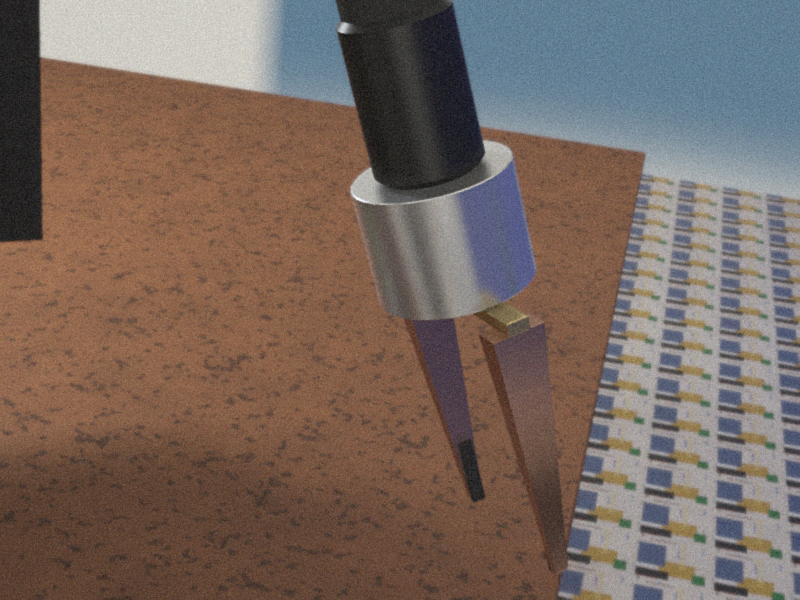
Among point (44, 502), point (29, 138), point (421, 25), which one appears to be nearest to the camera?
point (421, 25)

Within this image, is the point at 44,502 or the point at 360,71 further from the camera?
the point at 44,502

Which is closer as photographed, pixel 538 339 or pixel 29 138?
pixel 538 339

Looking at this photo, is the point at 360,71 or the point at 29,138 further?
the point at 29,138

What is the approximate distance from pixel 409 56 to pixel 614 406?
2836 mm

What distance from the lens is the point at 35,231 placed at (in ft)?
3.795

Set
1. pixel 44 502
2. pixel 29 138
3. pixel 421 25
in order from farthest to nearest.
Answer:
pixel 29 138
pixel 44 502
pixel 421 25

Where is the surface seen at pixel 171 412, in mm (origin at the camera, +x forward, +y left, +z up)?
(1197, 200, -98)

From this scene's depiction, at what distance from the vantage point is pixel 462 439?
61.8 centimetres

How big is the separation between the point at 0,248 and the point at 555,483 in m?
1.069

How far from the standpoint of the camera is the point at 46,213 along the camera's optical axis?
5.212ft

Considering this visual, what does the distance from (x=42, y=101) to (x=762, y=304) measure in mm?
2504

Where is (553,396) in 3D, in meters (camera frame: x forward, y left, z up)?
(1.294, -0.145, -0.091)

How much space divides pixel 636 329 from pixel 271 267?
2305 millimetres

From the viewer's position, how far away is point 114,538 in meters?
1.019

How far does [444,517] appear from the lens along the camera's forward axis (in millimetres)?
1087

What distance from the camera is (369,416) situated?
122.5cm

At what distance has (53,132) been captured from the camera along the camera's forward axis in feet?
6.087

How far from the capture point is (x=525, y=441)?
53.1 centimetres

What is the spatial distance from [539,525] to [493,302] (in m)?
0.098

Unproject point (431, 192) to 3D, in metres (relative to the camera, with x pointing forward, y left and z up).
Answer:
(0.508, -0.012, 0.040)

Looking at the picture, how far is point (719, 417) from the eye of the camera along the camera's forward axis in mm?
3260

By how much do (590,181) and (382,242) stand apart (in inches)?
55.08
